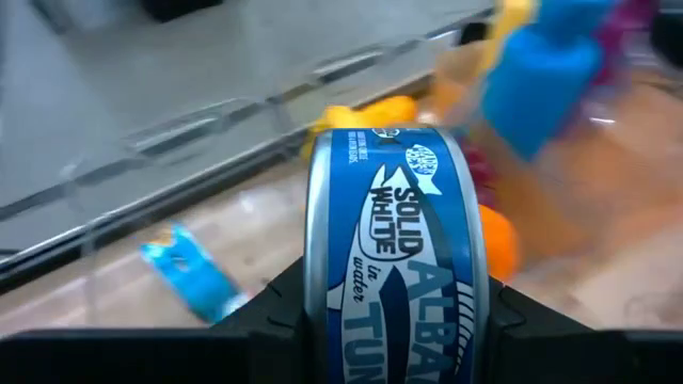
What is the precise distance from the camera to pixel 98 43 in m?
1.988

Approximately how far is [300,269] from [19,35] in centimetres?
291.6

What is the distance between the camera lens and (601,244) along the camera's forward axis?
1.050ft

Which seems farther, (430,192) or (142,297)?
(142,297)

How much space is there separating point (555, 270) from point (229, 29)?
2.177 metres

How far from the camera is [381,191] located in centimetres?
6.9

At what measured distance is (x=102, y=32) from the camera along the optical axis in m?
2.046

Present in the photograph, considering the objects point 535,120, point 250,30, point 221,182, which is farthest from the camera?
point 250,30

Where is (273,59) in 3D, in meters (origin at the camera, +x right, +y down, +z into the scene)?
(-0.384, -0.739, 1.871)

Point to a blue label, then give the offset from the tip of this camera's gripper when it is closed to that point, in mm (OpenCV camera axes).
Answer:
[395, 256], offset (-1, -8, -46)

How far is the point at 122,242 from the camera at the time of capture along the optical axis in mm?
333

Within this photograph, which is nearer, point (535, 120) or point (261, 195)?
point (535, 120)

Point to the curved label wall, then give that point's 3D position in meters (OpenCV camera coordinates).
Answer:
[397,192], at (0.011, -0.001, 0.069)

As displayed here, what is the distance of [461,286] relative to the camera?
6.3 centimetres

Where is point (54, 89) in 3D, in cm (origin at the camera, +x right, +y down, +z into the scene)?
(-148.9, -54.6, 175.7)

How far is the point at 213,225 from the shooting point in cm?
35.3

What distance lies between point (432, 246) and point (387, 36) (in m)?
2.151

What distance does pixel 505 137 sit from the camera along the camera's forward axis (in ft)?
1.022

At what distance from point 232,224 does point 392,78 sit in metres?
0.235
